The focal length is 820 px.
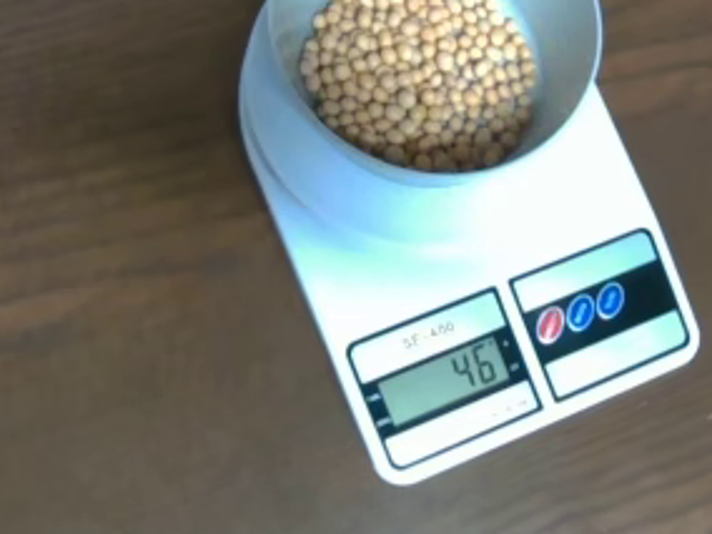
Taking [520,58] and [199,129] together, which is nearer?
[520,58]

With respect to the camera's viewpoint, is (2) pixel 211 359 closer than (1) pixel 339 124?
No

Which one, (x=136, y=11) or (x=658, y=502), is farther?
(x=136, y=11)

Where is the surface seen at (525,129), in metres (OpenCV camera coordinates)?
(0.068, -0.054, 0.323)

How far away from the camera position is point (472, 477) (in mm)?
338

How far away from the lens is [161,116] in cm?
37.2

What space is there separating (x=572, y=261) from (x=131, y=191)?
19.0 cm

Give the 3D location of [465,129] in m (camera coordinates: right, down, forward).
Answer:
(0.044, -0.054, 0.323)

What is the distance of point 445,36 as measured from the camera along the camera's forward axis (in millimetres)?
331

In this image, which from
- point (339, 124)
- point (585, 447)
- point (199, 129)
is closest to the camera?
point (339, 124)

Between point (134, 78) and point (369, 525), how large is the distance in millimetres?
217

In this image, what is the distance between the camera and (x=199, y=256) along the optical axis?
35.8 cm

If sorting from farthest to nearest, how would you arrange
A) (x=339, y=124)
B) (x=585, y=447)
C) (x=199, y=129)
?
(x=199, y=129), (x=585, y=447), (x=339, y=124)

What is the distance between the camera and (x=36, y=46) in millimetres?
378

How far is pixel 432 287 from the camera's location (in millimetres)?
334

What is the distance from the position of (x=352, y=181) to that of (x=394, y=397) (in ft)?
0.288

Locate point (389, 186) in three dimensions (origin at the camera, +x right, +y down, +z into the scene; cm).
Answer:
(1.3, -2.9, 30.0)

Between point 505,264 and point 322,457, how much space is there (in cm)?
11.1

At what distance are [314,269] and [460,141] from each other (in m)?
0.077

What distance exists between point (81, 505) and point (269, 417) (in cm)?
8.1

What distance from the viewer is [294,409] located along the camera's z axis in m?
0.343

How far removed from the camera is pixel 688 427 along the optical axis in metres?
0.346

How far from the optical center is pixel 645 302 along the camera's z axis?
34.0 cm
